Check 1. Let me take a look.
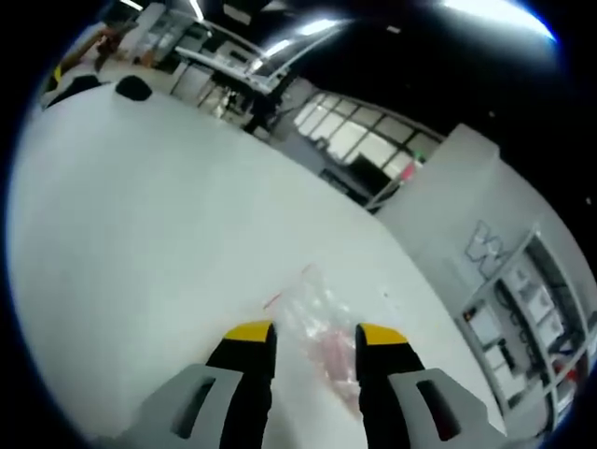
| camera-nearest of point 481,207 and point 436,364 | point 436,364 |
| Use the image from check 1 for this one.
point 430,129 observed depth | 112.5 in |
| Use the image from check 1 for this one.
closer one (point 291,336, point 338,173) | point 291,336 |
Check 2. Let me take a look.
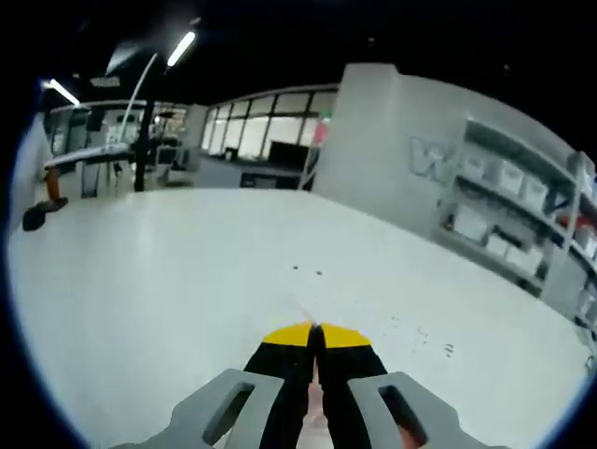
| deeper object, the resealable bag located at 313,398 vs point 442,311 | point 442,311 |
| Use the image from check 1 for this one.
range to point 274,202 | 11.0 in |
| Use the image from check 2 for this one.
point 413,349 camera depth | 6.6 in |
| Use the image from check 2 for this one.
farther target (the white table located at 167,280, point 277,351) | the white table located at 167,280 |
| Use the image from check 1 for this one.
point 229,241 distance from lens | 6.2 in |
